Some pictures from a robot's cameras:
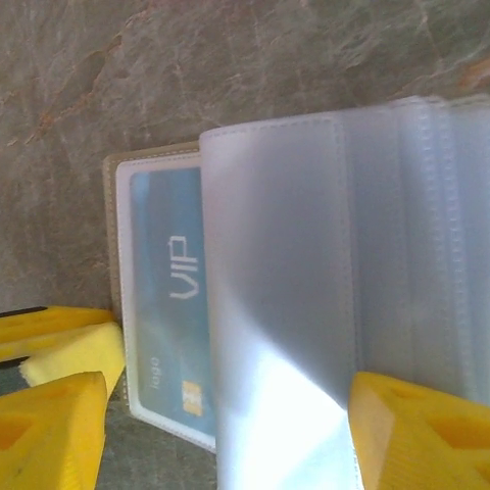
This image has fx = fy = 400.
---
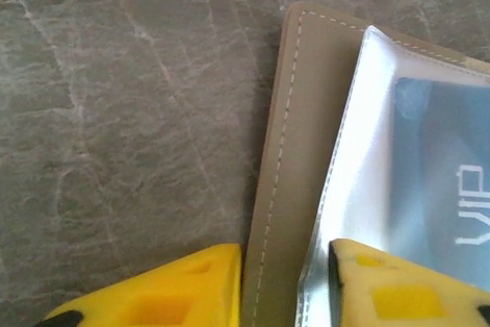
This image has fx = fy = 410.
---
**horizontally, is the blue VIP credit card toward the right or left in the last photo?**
right

